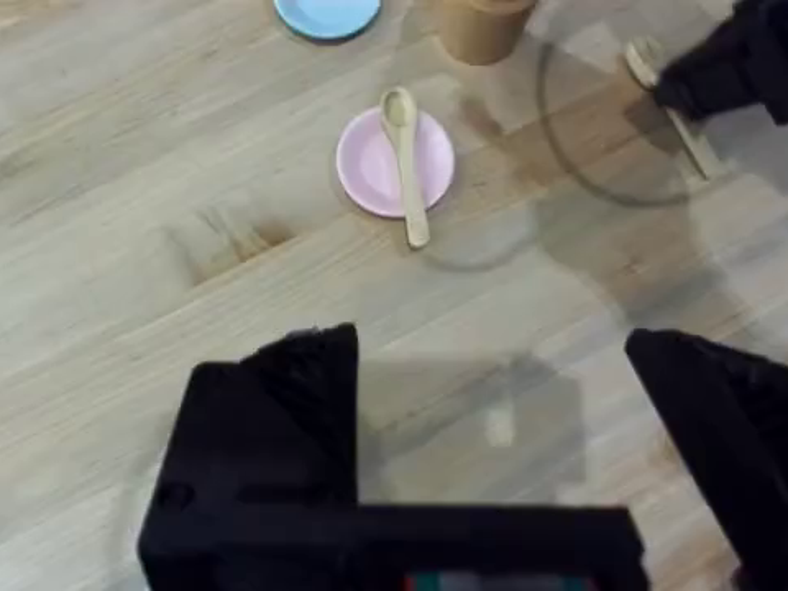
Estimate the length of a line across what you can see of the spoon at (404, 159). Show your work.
Actual span ≈ 11.1 cm
Edge pixels: (397, 89), (415, 249)
Span in the image = √((415 − 397)² + (249 − 89)²) = 161 px
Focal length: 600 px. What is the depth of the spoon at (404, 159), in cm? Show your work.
Depth = focal length × actual span ÷ span in the image = 600 × 11.1 ÷ 161 = 41.4 cm
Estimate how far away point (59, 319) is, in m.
0.39
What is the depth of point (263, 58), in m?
0.42
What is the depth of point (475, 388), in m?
0.39
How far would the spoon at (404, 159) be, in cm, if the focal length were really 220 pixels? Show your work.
Depth = focal length × actual span ÷ span in the image = 220 × 11.1 ÷ 161 = 15.2 cm
